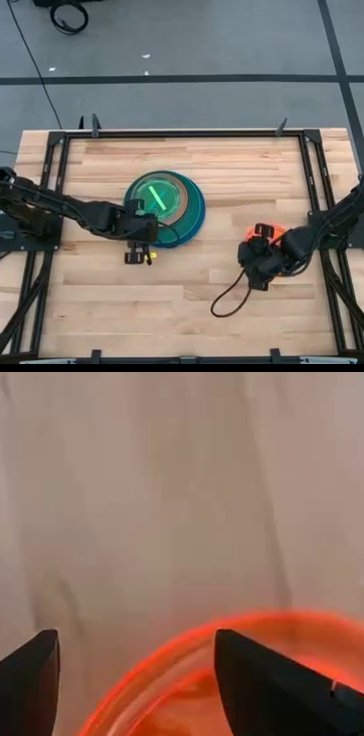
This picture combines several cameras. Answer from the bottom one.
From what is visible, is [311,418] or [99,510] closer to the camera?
[99,510]

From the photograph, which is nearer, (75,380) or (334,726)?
(334,726)

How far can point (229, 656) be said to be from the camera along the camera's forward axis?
0.100 metres

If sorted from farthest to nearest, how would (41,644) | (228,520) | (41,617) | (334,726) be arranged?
(228,520), (41,617), (41,644), (334,726)

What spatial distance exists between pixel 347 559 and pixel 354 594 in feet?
0.043

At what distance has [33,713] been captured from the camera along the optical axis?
0.072 m

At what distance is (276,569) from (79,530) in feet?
0.240

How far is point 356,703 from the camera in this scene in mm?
73

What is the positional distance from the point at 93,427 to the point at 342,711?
117mm

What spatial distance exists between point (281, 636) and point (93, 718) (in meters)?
0.072

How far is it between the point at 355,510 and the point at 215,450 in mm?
59

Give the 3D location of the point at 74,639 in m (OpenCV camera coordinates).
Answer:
(-0.037, 0.029, 0.139)

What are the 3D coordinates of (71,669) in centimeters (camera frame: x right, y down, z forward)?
(-3.8, 3.9, 13.8)

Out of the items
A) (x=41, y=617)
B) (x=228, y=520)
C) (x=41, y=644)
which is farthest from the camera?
(x=228, y=520)

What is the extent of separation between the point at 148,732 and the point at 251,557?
71 mm

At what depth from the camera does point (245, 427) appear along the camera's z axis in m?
0.164

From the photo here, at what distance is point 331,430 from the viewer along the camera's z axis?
6.88 inches

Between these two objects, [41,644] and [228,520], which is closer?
[41,644]

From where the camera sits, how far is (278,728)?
0.081m

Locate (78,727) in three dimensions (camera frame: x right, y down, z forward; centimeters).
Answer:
(-3.5, 5.9, 13.7)

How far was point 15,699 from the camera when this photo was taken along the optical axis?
62 millimetres

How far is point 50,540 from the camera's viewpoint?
140 mm

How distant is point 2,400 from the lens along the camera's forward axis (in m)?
0.139
